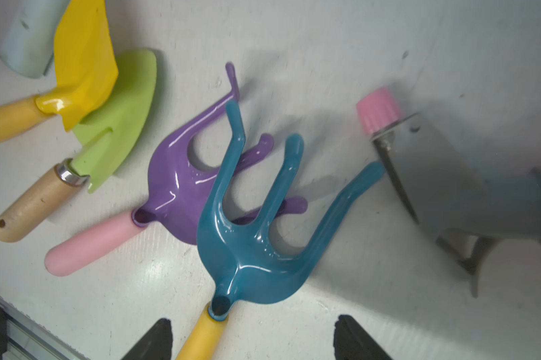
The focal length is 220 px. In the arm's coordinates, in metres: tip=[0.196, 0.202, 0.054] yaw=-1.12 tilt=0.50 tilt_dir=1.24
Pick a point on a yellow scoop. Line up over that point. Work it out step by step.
Yellow scoop: at (85, 60)
Where the gripper would land: (270, 284)
Gap right in the picture ≈ -0.123 m
Gap up in the picture ≈ 0.126 m
Picture right, in the arm's axes = (cos(yaw), sin(yaw)) = (cos(-1.12), sin(-1.12)) = (0.436, -0.900)
Picture up, in the arm's axes = (-sin(yaw), cos(yaw)) = (0.900, 0.436)
Move = gap right × picture right + gap up × picture up = -0.123 × (0.436, -0.900) + 0.126 × (0.900, 0.436) = (0.060, 0.166) m
Goal = tip + move = (0.196, 0.202) + (0.060, 0.166) = (0.256, 0.368) m
Length of the move = √(0.060² + 0.166²) = 0.177 m
Lined up to begin with (within 0.02 m)? 0.177 ≥ 0.02, so no
